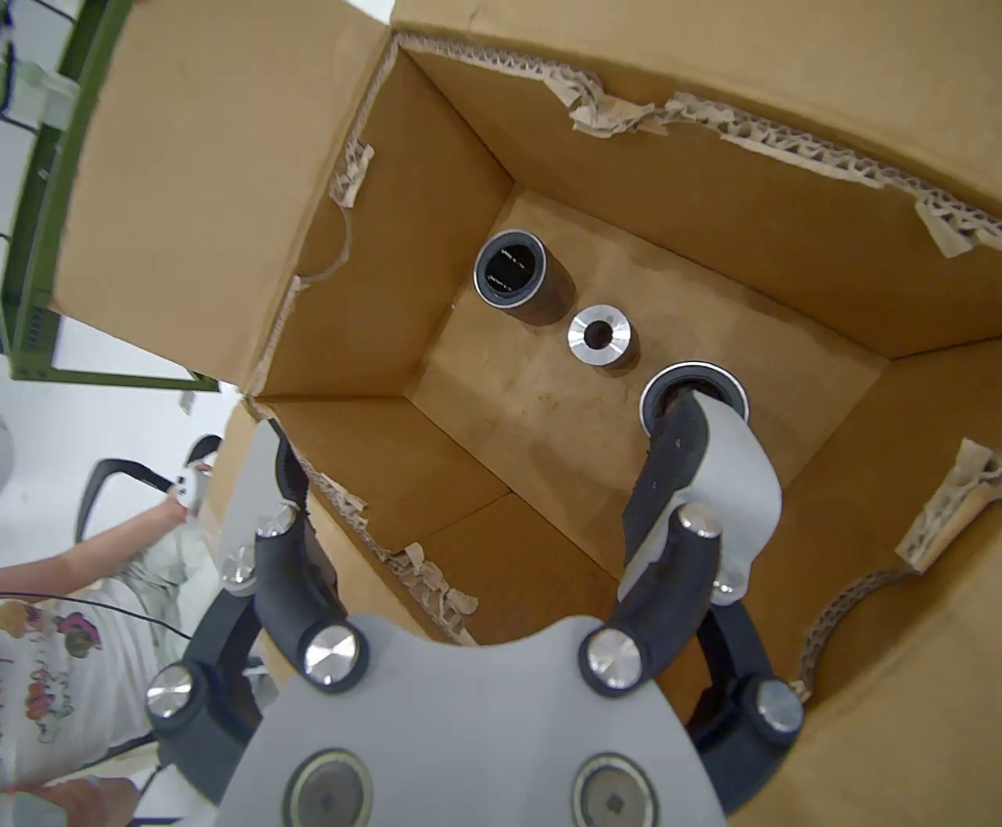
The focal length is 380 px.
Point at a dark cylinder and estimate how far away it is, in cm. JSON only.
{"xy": [517, 274], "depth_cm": 26.6}
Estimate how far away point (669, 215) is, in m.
0.201
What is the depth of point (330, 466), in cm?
21.8
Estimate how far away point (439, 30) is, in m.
0.161
